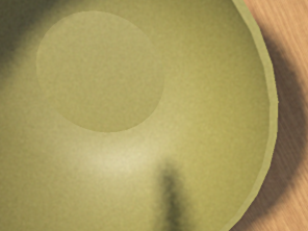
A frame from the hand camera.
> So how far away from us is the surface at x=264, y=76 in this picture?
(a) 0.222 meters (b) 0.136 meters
(b)
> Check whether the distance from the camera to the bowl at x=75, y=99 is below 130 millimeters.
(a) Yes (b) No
(b)
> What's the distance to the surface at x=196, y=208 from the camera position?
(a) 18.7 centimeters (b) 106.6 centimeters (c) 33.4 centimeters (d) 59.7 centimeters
(a)
